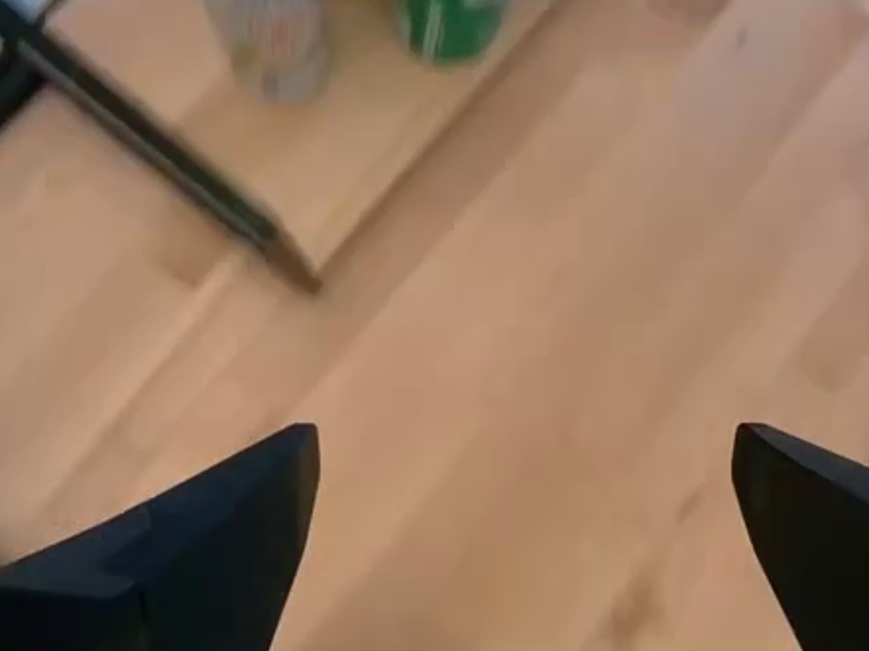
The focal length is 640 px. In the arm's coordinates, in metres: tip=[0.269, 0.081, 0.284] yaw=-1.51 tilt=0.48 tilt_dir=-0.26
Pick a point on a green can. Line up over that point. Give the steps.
Green can: pixel (451, 8)
Where the gripper would land: (402, 420)
Gap right in the image ~ 0.013 m
Gap up in the image ~ 0.197 m
Image right, in the arm's axes = (cos(yaw), sin(yaw)) = (cos(-1.51), sin(-1.51)) = (0.061, -0.998)
Image up, in the arm's axes = (-sin(yaw), cos(yaw)) = (0.998, 0.061)
Move = gap right * image right + gap up * image up = 0.013 * (0.061, -0.998) + 0.197 * (0.998, 0.061) = (0.197, -0.001) m
Goal = tip + move = (0.269, 0.081) + (0.197, -0.001) = (0.466, 0.080) m
Distance to move = sqrt(0.197**2 + (-0.001)**2) = 0.197 m
Lined up already (within 0.02 m)? 0.197 >= 0.02, so no
